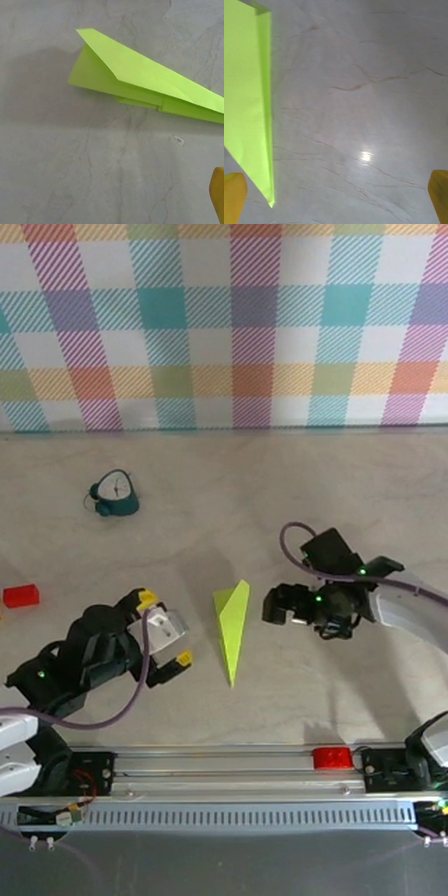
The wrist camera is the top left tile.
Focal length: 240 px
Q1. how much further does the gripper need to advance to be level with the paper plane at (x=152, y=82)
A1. ~0.115 meters

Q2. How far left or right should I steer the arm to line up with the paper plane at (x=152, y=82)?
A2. right by 0.054 meters

